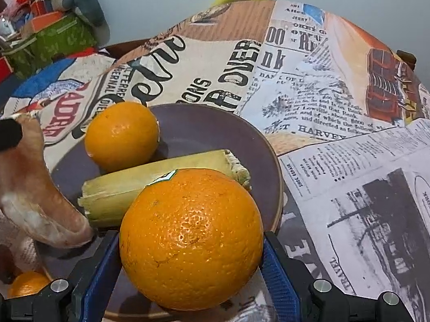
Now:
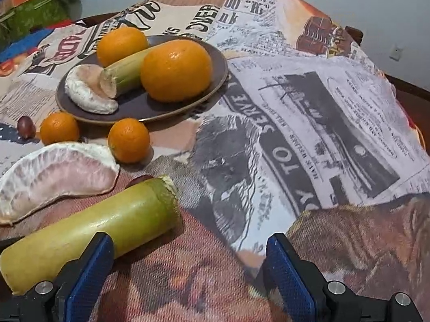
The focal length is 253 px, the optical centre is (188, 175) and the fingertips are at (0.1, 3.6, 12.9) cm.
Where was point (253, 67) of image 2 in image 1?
[320, 173]
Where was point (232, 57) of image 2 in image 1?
[287, 149]
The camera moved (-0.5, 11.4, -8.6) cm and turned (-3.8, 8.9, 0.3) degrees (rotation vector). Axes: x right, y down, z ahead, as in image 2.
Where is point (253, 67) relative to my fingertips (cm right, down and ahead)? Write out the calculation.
In image 1: (320, 173)
Lens distortion: too large to triangulate
Depth by eye ≈ 27.0 cm
Right of the camera ≈ 7.6 cm
Down from the camera ≈ -12.7 cm
From the fingertips = (right, down, depth) - fingertips = (7.6, -12.7, 27.0) - (0.1, 3.6, 12.9) = (7.5, -16.3, 14.1) cm
Would the fingertips close on that exact spot? no
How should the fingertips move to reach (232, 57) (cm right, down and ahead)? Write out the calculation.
In image 1: (287, 149)
Lens distortion: too large to triangulate
Depth by eye ≈ 29.0 cm
Right of the camera ≈ 5.5 cm
Down from the camera ≈ -14.8 cm
From the fingertips = (right, down, depth) - fingertips = (5.5, -14.8, 29.0) - (0.1, 3.6, 12.9) = (5.4, -18.4, 16.1) cm
Would the fingertips close on that exact spot? no
